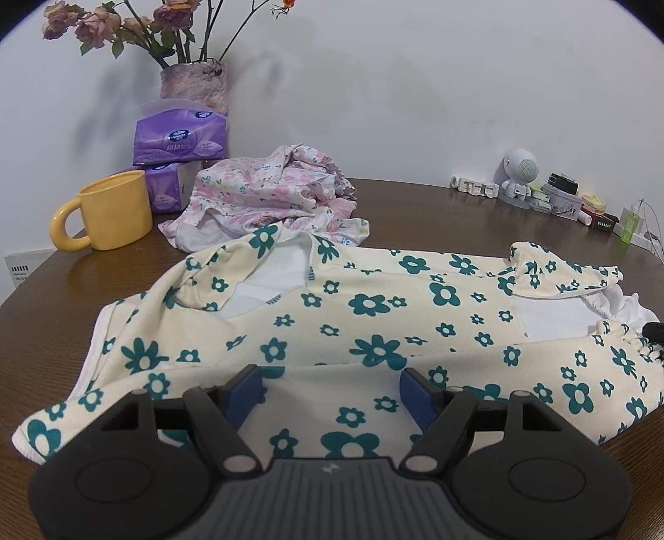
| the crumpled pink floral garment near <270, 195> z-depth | 12.0 inches |
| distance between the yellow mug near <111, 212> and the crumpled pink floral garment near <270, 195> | 7.6 inches |
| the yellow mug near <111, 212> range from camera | 11.2 inches |
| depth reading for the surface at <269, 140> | 22.1 inches |
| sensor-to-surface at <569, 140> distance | 21.0 inches |
